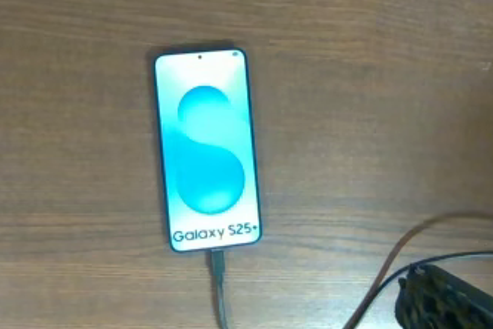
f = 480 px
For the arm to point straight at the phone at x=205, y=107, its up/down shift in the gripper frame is 9.1 cm down.
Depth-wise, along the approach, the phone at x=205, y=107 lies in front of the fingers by 27.8 cm.
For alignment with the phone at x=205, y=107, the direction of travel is right.
